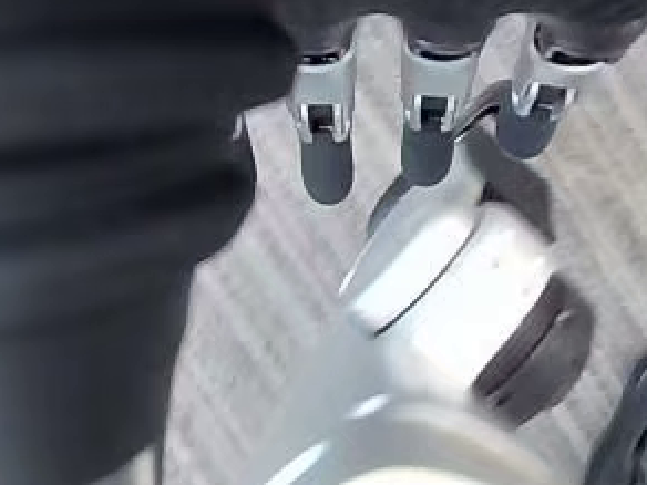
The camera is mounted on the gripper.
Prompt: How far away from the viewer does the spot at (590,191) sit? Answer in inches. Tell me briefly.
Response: The camera is separated from the spot at (590,191) by 22.8 inches.

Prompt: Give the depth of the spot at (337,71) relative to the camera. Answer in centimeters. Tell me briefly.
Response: The z-distance from the camera to the spot at (337,71) is 16.5 centimeters.

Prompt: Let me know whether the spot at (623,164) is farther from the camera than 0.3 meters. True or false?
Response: true

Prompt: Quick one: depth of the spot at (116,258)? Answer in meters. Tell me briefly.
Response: Seen from the camera, the spot at (116,258) lies at a depth of 0.057 meters.

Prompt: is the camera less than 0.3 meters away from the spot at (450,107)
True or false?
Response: true

